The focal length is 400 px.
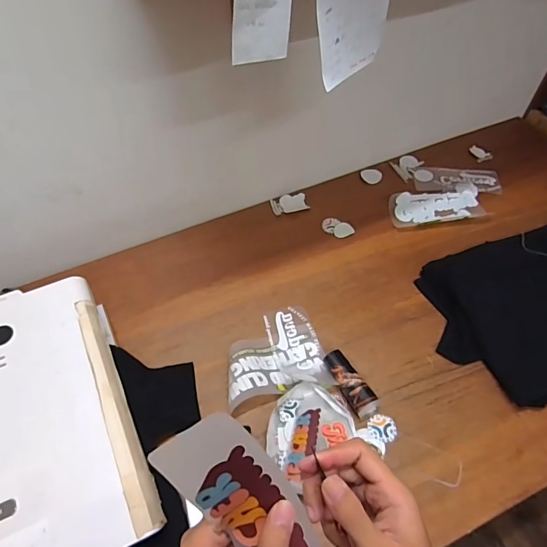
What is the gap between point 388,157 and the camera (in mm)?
1294

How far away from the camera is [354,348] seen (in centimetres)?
89.6

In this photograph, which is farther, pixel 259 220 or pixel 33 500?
pixel 259 220

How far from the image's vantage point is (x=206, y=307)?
973mm

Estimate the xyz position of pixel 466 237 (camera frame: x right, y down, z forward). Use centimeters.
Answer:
(50.3, -9.0, 111.2)

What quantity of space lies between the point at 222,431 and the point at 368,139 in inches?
45.71

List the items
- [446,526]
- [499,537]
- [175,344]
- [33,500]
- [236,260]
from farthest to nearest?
[499,537]
[236,260]
[175,344]
[446,526]
[33,500]

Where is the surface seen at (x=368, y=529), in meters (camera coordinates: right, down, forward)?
(0.063, 0.172, 0.264)

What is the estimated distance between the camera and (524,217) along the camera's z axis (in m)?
1.175

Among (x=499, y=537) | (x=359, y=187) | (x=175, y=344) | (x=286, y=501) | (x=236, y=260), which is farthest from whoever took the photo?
(x=499, y=537)

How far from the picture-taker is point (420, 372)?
2.867ft

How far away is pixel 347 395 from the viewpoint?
80.8cm

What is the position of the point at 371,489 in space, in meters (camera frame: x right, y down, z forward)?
(0.071, 0.158, 0.289)

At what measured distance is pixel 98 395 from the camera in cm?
64.2

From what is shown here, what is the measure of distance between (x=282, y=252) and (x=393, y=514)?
83.9cm

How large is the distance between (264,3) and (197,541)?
565 millimetres

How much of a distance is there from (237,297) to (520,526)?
131.2 cm

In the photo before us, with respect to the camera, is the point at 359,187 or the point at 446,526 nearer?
the point at 446,526

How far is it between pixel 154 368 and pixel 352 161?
2.721 feet

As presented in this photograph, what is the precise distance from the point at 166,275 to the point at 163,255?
75 millimetres

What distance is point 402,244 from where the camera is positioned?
1.102 metres

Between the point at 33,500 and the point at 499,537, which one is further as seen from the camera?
the point at 499,537

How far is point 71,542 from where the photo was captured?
51.7cm
